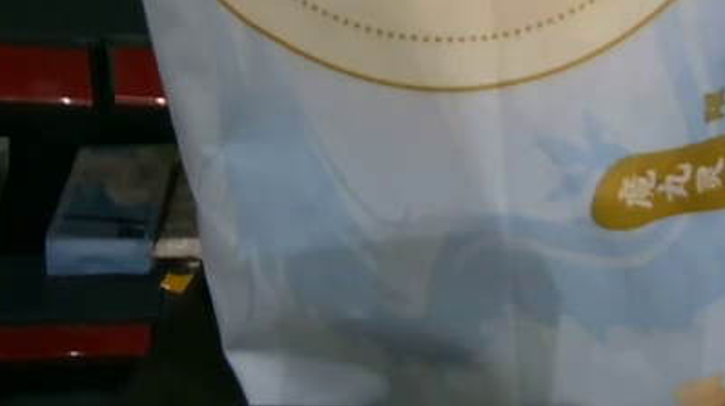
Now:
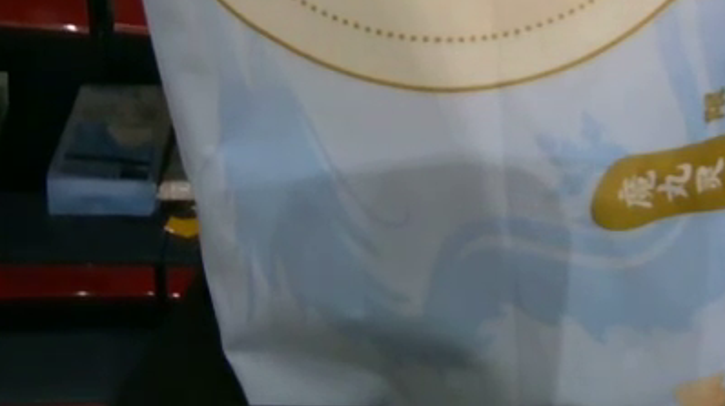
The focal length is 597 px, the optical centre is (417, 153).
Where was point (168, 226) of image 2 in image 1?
[164, 283]
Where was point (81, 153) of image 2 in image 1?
[79, 214]
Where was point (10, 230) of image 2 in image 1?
[8, 292]
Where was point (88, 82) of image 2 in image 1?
[87, 144]
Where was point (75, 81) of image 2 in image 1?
[74, 144]
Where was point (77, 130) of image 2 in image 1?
[75, 191]
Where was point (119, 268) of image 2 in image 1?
[115, 327]
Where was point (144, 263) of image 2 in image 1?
[141, 321]
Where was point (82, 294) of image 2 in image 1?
[76, 354]
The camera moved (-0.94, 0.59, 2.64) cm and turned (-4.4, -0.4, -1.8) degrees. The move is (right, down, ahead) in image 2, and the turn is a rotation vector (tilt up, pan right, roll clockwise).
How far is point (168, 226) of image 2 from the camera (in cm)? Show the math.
Same point in image 1: (164, 283)
Lens distortion: small
With the camera's turn undone = (164, 283) rotated by (4.4, 0.4, 1.8) degrees = (169, 228)
Disparity in y = 228 − 226 = 2 px, too small to triangulate
Depth ≈ 72.7 cm
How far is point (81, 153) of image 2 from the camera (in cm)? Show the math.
Same point in image 1: (79, 214)
Lens distortion: small
With the camera's turn undone = (79, 214) rotated by (4.4, 0.4, 1.8) degrees = (85, 157)
Disparity in x = 85 − 81 = 4 px, too small to triangulate
Depth ≈ 71.4 cm
